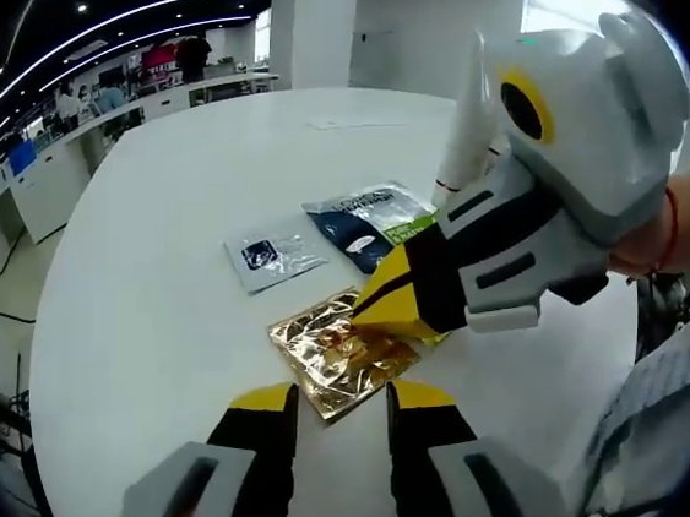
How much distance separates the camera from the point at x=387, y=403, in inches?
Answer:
~4.3 in
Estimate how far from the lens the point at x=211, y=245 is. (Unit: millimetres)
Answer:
~181 mm
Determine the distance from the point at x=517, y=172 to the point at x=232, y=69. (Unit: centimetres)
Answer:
~360.4 cm
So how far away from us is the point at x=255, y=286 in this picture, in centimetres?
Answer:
~15.8 cm
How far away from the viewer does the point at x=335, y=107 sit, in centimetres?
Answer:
~56.8 cm
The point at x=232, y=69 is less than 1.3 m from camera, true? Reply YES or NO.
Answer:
NO
